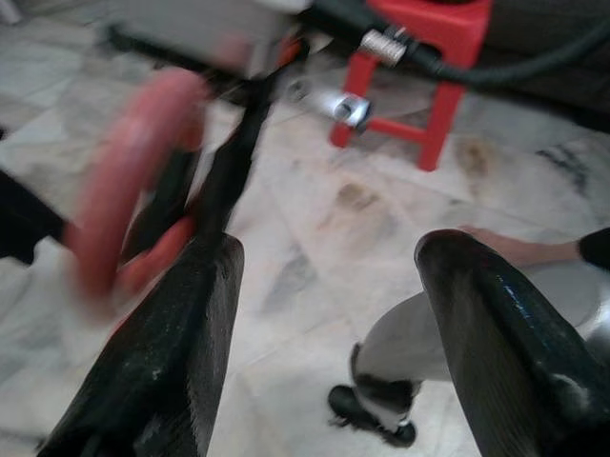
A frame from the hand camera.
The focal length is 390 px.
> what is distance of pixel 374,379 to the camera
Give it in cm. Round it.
49 cm
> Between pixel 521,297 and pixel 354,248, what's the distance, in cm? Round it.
90 cm
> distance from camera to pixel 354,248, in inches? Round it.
38 in
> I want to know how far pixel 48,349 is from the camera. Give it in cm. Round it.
85 cm
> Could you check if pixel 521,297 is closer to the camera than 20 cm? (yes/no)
yes
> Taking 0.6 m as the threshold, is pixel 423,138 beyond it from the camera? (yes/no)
yes
